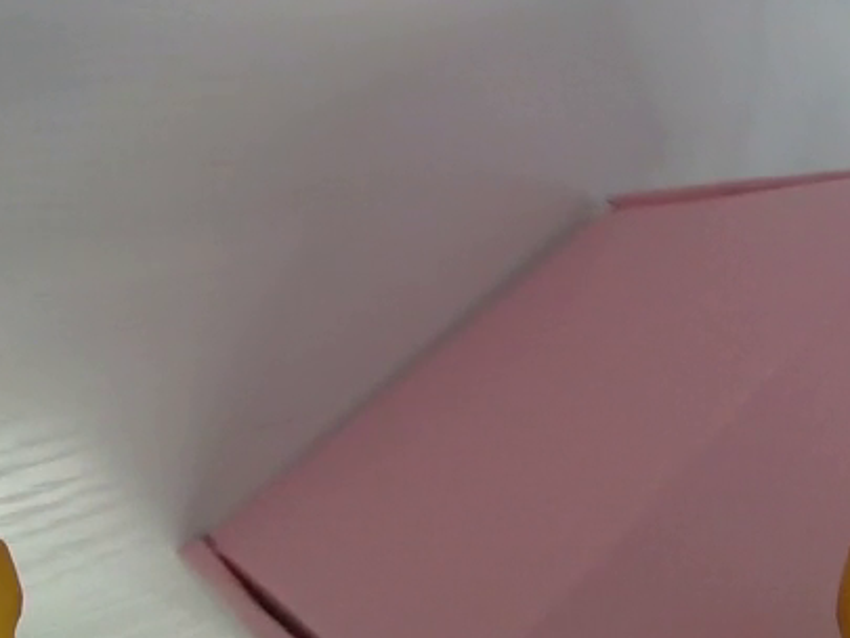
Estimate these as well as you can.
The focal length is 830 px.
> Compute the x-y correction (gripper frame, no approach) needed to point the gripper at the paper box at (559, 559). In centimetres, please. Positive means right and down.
2.3, 2.4
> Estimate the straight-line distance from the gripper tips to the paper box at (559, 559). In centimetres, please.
4.4
